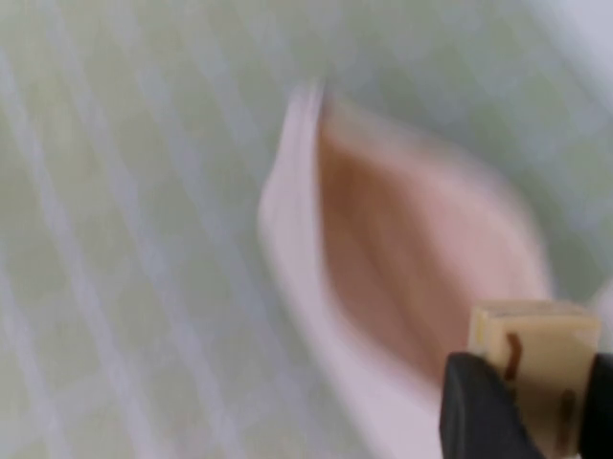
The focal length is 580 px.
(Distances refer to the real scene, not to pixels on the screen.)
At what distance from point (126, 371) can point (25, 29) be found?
0.783 feet

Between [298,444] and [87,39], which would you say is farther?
[87,39]

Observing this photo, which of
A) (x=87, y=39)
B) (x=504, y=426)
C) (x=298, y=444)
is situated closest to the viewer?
(x=504, y=426)

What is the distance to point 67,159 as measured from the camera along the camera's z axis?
0.37 m

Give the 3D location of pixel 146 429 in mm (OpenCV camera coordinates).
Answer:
(-87, 103, 320)

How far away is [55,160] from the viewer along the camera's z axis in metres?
0.36

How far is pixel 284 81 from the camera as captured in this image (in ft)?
1.27

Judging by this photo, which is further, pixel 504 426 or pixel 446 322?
pixel 446 322

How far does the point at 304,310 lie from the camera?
1.116ft

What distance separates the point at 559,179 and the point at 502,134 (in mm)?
46

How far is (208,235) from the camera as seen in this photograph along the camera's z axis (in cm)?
35.4

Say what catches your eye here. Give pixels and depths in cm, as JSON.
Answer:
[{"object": "eraser", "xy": [533, 356], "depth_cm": 10.8}, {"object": "case", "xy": [401, 257], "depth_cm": 35.0}]

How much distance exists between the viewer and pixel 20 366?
32.8cm

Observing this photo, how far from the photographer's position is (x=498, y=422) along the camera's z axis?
0.09 m

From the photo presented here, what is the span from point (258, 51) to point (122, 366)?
0.721 feet

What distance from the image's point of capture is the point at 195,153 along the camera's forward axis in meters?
0.37

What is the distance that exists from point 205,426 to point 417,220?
0.561 feet

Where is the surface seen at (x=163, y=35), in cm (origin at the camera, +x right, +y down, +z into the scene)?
(-9.4, -13.8, 39.1)
